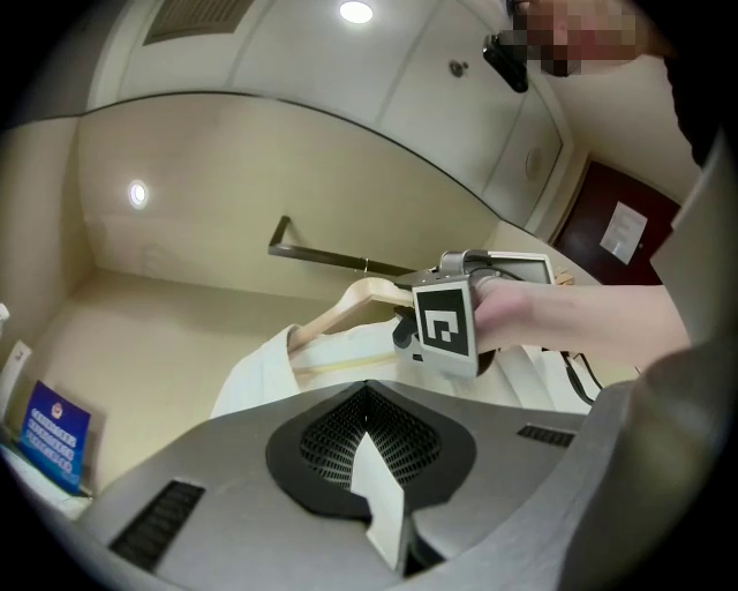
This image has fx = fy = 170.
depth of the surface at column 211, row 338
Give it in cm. The distance between the camera and the surface at column 211, row 338 comes out to 36.7 centimeters.
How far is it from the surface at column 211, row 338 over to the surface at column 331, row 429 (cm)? Straight-line distance, the surface at column 211, row 338 to the surface at column 331, row 429: 50.0 centimeters.
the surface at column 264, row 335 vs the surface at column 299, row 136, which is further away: Of the surface at column 264, row 335 and the surface at column 299, row 136, the one farther from the camera is the surface at column 264, row 335.
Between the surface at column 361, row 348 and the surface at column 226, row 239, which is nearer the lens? Of the two, the surface at column 226, row 239 and the surface at column 361, row 348, the one nearest the camera is the surface at column 361, row 348.
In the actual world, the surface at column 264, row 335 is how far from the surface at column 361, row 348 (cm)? The real-world distance between the surface at column 264, row 335 and the surface at column 361, row 348 is approximately 35.0 centimeters.
